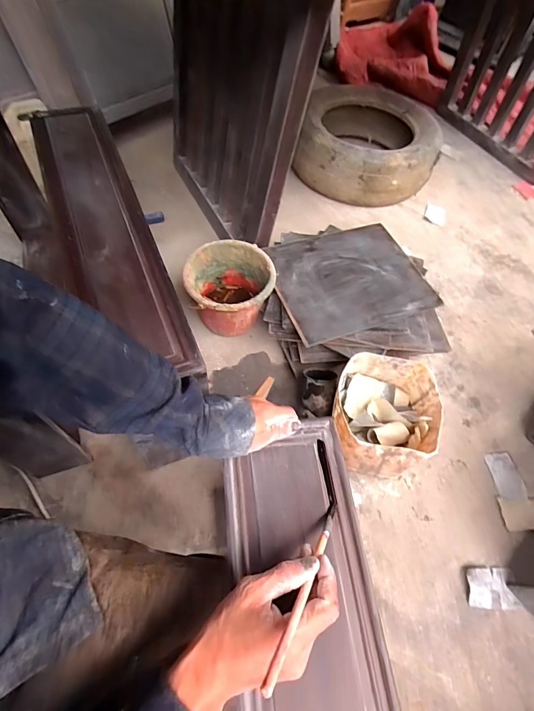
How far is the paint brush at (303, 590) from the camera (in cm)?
33.5
